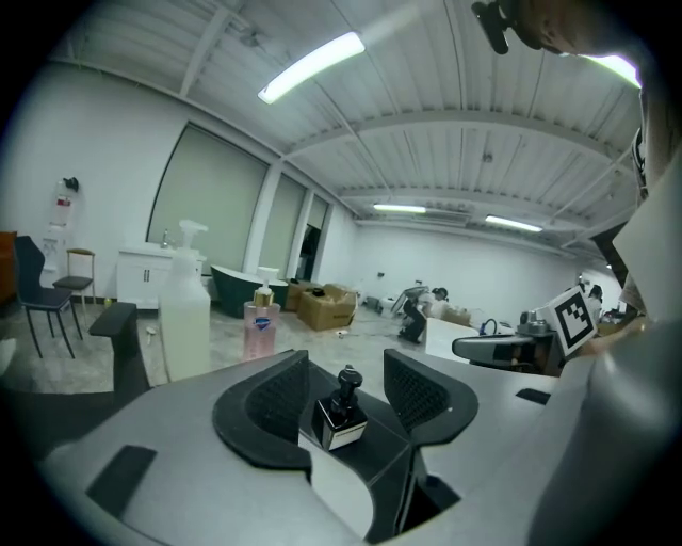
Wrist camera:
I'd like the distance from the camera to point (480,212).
9.6 ft

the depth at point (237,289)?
6.2 ft

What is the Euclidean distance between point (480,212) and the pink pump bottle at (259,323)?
14.5 ft

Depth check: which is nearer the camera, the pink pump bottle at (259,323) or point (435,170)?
the pink pump bottle at (259,323)

